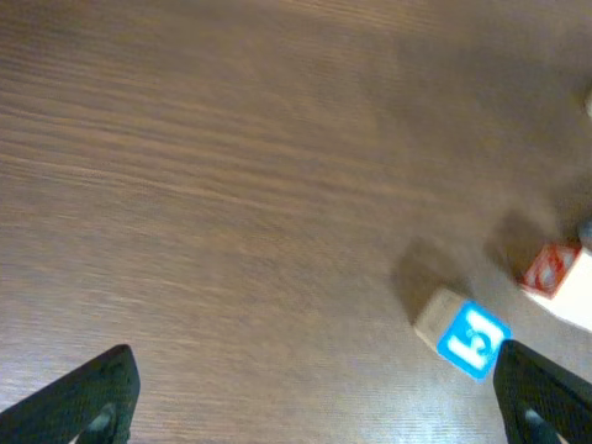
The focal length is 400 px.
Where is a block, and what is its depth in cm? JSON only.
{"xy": [461, 332], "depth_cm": 19.5}
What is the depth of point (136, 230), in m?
0.202
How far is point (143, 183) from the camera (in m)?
0.201
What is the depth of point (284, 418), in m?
0.218
